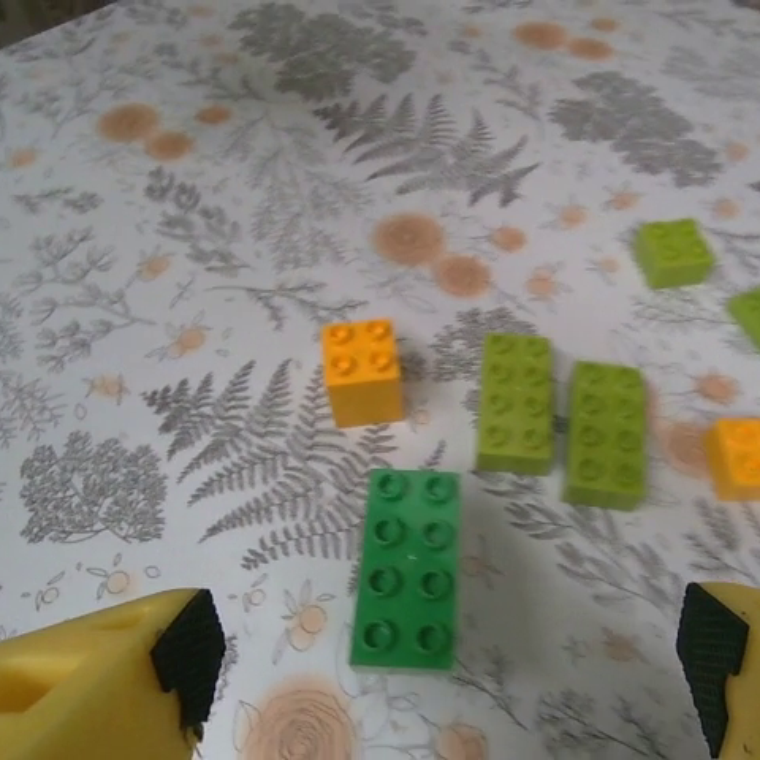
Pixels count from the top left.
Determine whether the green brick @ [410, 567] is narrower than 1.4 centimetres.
No
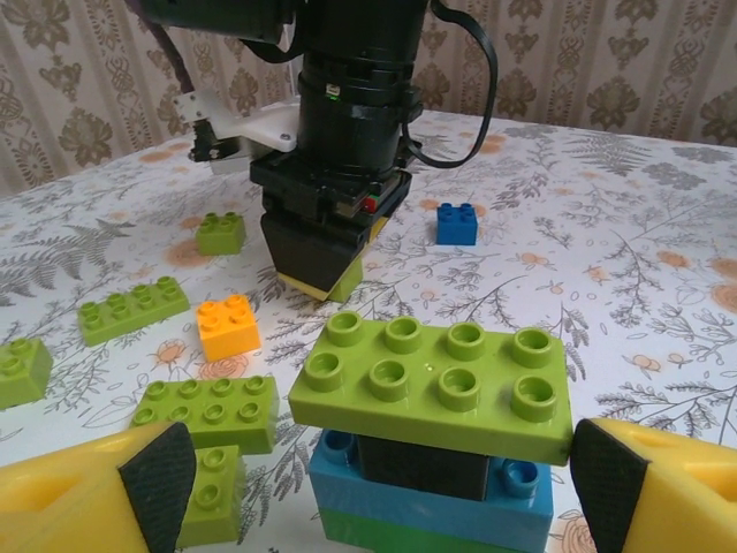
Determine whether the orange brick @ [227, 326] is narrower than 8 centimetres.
Yes
